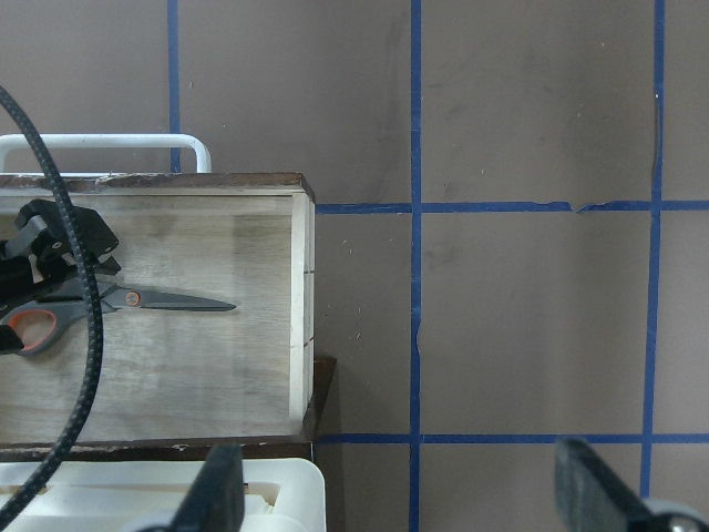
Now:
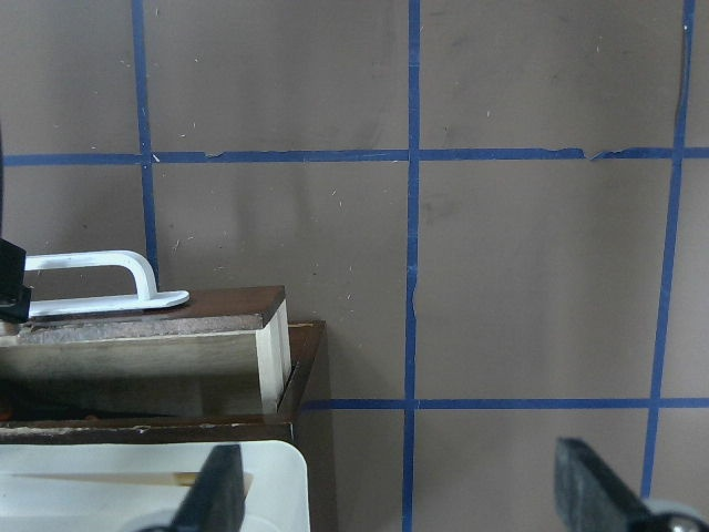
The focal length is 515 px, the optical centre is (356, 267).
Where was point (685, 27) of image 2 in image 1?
[656, 95]
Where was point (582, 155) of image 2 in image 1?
[569, 208]
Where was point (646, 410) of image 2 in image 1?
[639, 445]
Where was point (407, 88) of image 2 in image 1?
[410, 149]
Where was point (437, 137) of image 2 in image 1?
[437, 192]
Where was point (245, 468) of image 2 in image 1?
[268, 481]
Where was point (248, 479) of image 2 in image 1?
[272, 490]
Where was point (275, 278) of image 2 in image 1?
hidden
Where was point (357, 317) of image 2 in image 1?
[365, 355]
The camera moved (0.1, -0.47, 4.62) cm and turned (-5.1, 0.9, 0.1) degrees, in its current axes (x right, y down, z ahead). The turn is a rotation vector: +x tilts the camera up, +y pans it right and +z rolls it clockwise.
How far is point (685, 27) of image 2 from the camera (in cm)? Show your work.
Same point in image 1: (656, 95)
Lens distortion: small
Without the rotation = (656, 95) rotated by (5.1, -0.9, -0.1) degrees = (655, 44)
Disparity in x = 655 - 685 = -30 px
Pixels from centre = 655 - 356 = 299 px
Depth = (focal length × move right - pixels from centre × move ahead) / disparity = (515 × 0.1 - 299 × 4.62) / (-30) = (51.5 - 1381.38) / (-30) = -1329.88 / (-30) = 44.3 cm
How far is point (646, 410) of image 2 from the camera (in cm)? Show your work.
Same point in image 1: (639, 445)
Lens distortion: small
Without the rotation = (639, 445) rotated by (5.1, -0.9, -0.1) degrees = (622, 393)
Disparity in x = 622 - 646 = -24 px
Pixels from centre = 622 - 356 = 266 px
Depth = (focal length × move right - pixels from centre × move ahead) / disparity = (515 × 0.1 - 266 × 4.62) / (-24) = (51.5 - 1228.92) / (-24) = -1177.42 / (-24) = 49.1 cm
